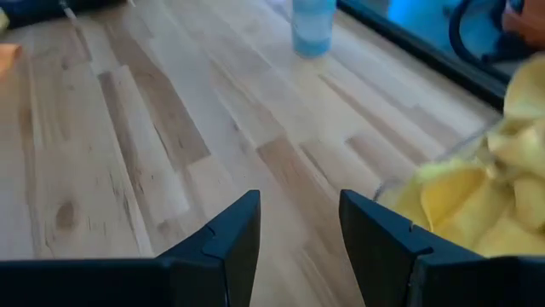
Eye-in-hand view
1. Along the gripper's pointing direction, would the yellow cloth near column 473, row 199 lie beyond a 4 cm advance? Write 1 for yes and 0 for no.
1
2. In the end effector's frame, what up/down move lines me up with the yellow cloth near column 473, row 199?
down by 3.0 cm
